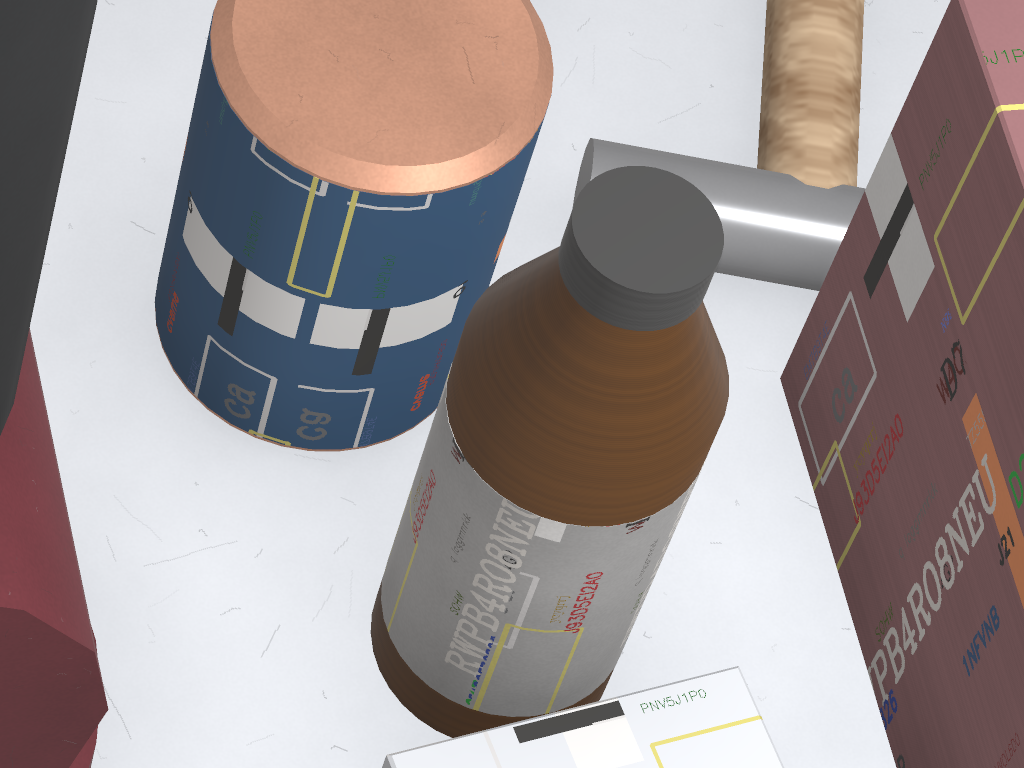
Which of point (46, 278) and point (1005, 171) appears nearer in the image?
point (1005, 171)

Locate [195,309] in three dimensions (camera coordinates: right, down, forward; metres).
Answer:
(-0.071, -0.017, 0.888)

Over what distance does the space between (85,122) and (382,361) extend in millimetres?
118

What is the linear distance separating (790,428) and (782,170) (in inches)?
2.49

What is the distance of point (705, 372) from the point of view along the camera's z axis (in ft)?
2.589

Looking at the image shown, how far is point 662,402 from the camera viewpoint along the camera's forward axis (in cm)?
78.1

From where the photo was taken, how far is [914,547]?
87.4 centimetres

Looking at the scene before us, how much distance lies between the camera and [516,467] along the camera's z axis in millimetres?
791

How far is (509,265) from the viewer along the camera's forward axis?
0.952m

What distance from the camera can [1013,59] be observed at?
2.684 ft

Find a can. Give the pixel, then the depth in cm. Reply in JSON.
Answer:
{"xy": [344, 207], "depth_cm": 83.0}

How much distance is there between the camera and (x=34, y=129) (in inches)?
24.70

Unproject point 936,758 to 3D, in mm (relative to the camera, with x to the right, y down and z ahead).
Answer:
(93, 82, 872)

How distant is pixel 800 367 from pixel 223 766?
0.172 metres

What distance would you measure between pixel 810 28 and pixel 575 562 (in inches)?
8.49

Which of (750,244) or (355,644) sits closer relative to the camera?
(355,644)

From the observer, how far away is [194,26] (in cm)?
97.4

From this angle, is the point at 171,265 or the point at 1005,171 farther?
the point at 171,265
